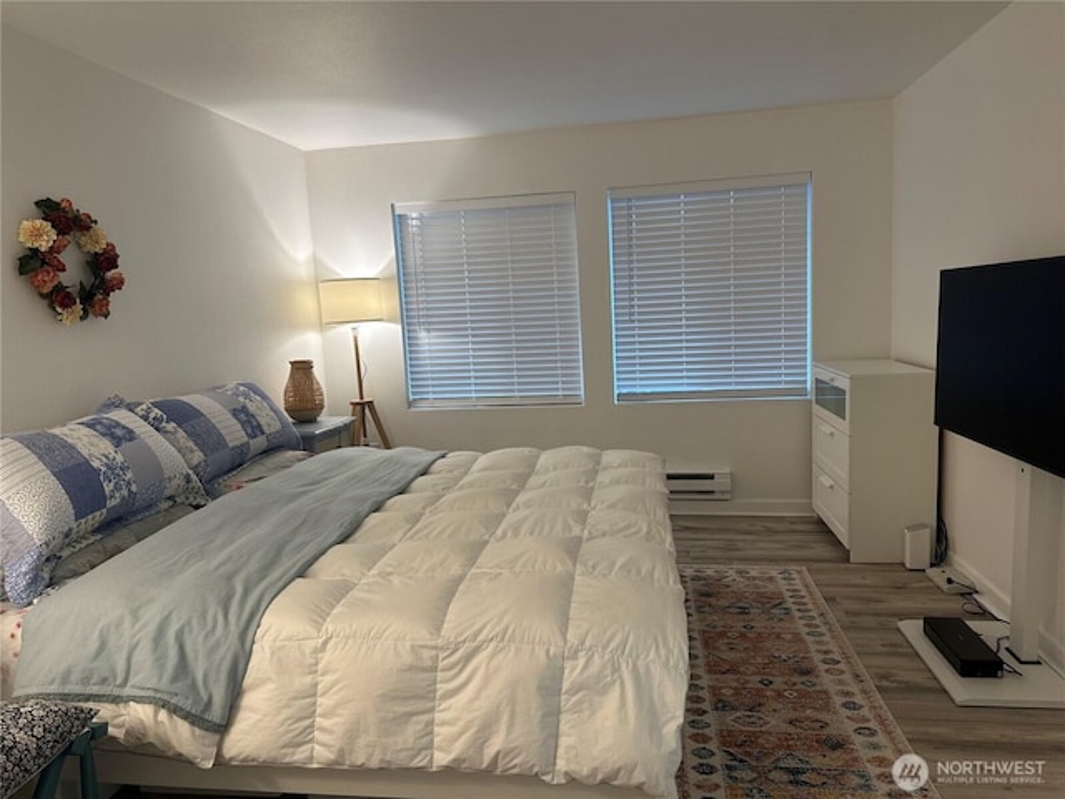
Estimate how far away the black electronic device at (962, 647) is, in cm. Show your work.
Opposite edges: (933, 616), (990, 678)
Real span ~ 30.4 cm
Span in the image = sqrt((990 - 933)**2 + (678 - 616)**2) = 84 px
Focal length ~ 720 px
Depth = focal length * real span / span in the image = 720 * 30.4 / 84 = 260.6 cm
